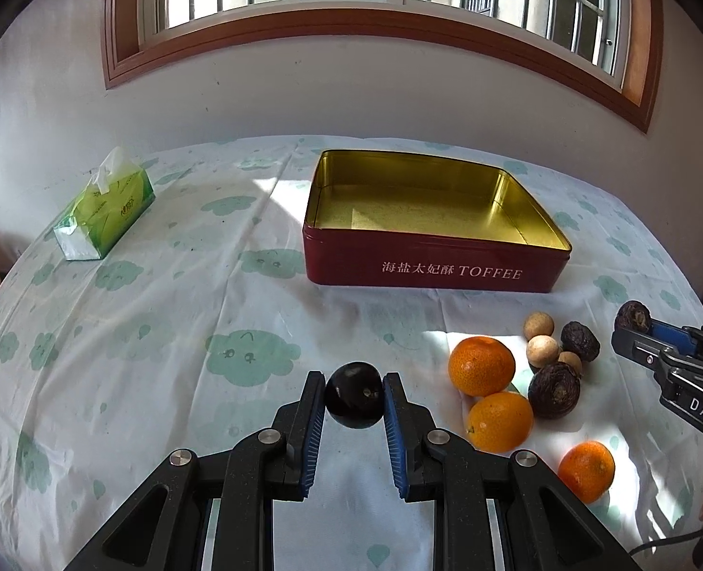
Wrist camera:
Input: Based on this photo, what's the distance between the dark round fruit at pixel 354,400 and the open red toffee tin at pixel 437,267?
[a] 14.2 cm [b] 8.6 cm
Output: [a] 14.2 cm
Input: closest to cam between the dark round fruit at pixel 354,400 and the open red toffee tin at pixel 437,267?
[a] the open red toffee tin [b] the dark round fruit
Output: [b] the dark round fruit
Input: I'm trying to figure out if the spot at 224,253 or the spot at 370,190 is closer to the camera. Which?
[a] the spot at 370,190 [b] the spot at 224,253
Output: [b] the spot at 224,253
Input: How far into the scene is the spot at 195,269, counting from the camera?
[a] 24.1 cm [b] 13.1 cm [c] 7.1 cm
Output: [a] 24.1 cm
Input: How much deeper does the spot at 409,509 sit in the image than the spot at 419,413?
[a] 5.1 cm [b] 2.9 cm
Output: [b] 2.9 cm
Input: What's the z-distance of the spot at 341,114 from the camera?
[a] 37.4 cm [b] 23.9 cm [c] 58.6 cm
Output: [c] 58.6 cm
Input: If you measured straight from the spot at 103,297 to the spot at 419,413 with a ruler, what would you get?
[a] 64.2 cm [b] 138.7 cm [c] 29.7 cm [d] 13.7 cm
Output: [c] 29.7 cm
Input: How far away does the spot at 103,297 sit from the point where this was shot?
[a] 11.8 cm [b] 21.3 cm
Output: [b] 21.3 cm
